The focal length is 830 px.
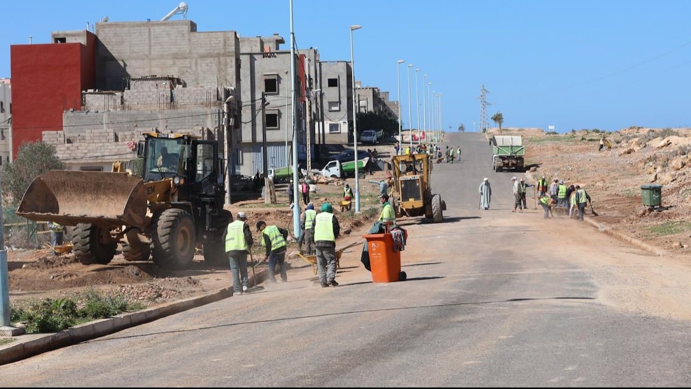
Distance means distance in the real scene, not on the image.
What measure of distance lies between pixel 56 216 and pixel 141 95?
4684cm

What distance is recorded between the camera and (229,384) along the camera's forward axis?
7953mm

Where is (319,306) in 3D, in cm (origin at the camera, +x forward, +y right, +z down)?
(1416, -45, 191)

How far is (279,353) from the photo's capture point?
9617 mm

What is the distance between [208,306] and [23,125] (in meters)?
55.2

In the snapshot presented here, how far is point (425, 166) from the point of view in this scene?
1346 inches

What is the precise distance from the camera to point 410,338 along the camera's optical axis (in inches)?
404

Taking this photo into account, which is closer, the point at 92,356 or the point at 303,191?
the point at 92,356

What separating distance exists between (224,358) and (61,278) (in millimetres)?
10050

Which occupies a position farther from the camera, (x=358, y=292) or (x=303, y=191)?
(x=303, y=191)

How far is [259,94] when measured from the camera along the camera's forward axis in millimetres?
75375

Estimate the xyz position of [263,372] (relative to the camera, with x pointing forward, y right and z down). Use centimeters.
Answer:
(843, -83, 181)

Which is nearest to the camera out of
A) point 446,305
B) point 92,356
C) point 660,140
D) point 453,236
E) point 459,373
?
point 459,373

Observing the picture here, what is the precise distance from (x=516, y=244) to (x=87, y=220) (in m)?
13.5

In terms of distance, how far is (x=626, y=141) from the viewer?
78.3 meters

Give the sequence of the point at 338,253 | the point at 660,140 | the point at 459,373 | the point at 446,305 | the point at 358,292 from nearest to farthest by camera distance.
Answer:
the point at 459,373 → the point at 446,305 → the point at 358,292 → the point at 338,253 → the point at 660,140

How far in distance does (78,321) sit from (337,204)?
106ft

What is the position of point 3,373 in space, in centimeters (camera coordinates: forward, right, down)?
(959, -396, 207)

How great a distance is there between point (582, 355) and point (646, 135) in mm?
74575

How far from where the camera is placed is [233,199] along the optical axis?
170 ft

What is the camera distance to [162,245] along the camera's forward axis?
19.2 meters

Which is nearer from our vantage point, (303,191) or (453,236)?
(453,236)

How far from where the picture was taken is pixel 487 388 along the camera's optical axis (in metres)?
7.35
